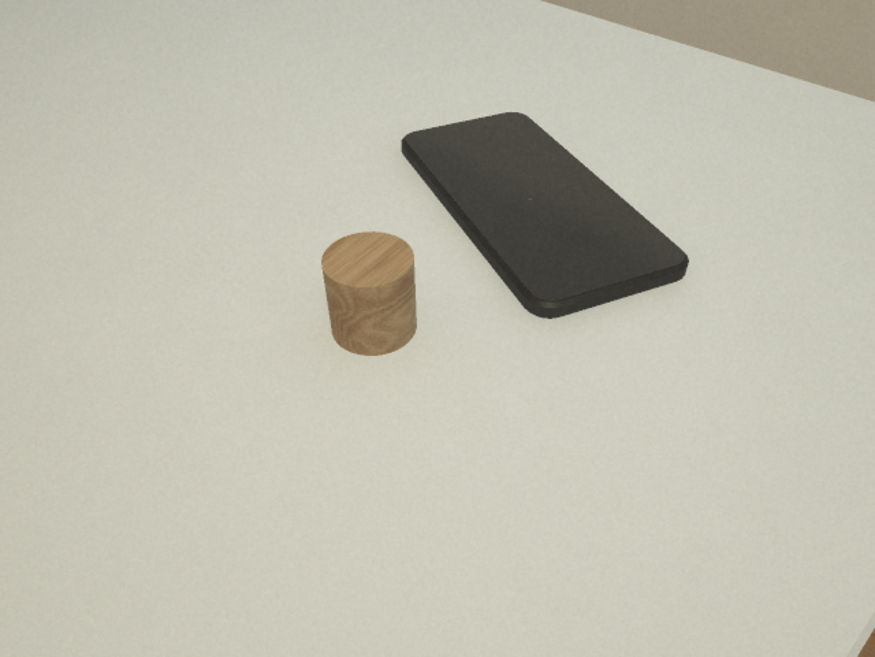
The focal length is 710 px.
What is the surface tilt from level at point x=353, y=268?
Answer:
0°
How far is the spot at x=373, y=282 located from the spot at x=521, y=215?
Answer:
9 cm
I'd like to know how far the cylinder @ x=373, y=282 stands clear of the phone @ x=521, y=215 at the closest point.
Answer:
4 cm
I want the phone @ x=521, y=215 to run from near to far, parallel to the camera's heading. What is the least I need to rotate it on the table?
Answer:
22°
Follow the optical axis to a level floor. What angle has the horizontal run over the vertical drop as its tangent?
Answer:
48°
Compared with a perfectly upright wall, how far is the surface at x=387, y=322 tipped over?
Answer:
0°
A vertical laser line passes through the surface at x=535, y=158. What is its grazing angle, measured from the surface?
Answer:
90°
